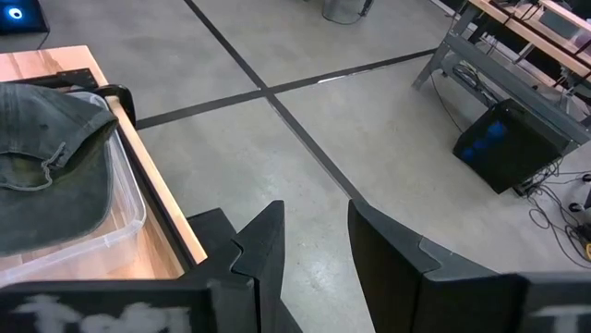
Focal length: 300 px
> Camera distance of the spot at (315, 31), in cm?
around 287.4 cm
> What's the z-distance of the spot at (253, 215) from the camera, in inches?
around 60.4 in
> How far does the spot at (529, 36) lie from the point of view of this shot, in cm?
around 195.5 cm
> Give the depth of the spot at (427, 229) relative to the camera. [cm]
around 181.1 cm
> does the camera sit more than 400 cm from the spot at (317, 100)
no
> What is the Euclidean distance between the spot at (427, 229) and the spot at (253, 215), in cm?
around 105.6 cm
